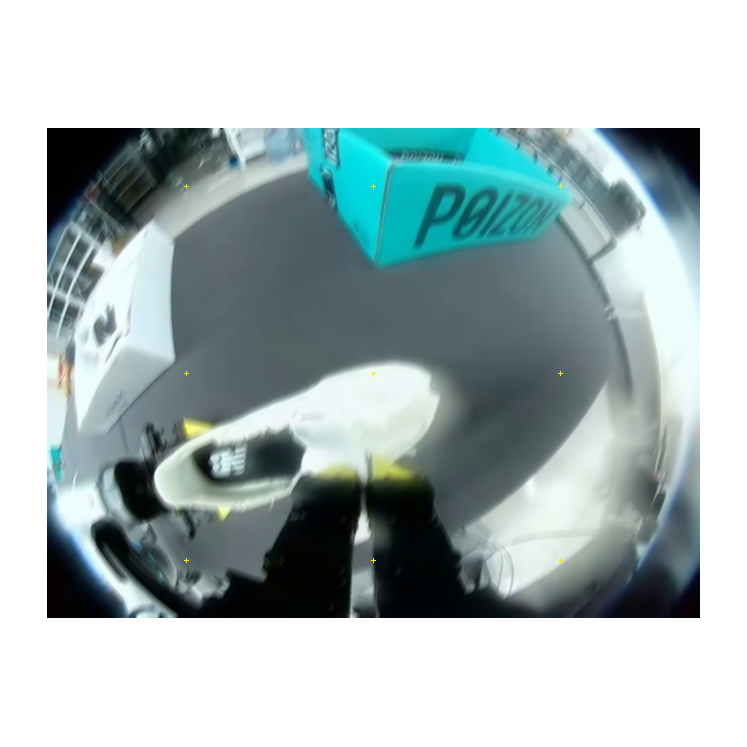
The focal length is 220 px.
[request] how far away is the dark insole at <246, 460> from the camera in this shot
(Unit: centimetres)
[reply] I'd estimate 18.7 centimeters.
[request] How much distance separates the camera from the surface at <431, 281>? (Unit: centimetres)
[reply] Roughly 25.6 centimeters from the viewpoint.
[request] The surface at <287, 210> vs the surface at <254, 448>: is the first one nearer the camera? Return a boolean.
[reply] false
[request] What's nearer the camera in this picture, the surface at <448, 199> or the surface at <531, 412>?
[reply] The surface at <448, 199> is nearer.
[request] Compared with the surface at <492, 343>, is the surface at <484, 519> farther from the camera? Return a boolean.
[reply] true
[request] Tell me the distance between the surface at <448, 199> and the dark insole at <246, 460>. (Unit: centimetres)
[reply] 34.2 centimeters
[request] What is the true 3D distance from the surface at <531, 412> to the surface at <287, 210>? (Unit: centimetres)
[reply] approx 49.8 centimeters
